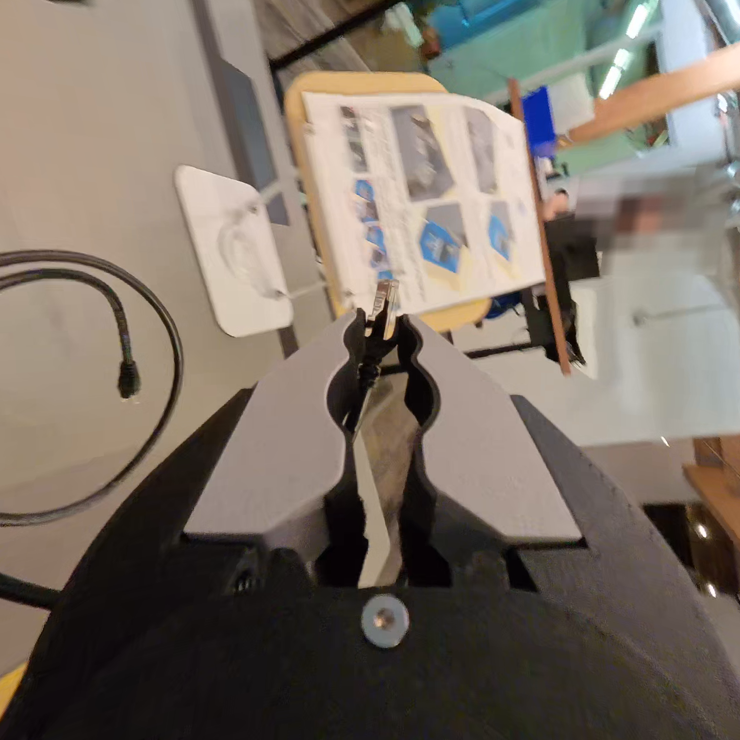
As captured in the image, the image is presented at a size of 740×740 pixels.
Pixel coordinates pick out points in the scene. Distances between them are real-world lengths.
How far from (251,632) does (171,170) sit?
0.56 m

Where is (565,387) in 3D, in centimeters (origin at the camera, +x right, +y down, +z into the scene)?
(228.2, 17.3, 448.7)

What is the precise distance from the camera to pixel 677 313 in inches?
154.31

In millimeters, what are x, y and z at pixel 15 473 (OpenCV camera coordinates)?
(-264, 75, 305)

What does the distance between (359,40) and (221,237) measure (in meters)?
4.02

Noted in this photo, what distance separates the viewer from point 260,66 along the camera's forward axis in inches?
27.21

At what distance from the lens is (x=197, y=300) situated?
484mm

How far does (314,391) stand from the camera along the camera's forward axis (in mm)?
94

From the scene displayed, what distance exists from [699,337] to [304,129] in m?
4.91

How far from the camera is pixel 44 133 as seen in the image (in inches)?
13.92

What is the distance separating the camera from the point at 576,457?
77 millimetres

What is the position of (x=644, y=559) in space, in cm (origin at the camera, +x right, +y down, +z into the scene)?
(4.3, 2.9, 6.1)

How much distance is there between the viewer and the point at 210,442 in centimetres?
8.1

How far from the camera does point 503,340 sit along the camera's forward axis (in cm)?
438.4

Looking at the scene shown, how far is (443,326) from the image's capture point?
21.25 inches

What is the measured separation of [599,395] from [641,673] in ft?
16.58

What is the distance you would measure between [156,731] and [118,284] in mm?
440

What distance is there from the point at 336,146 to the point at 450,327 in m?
0.27
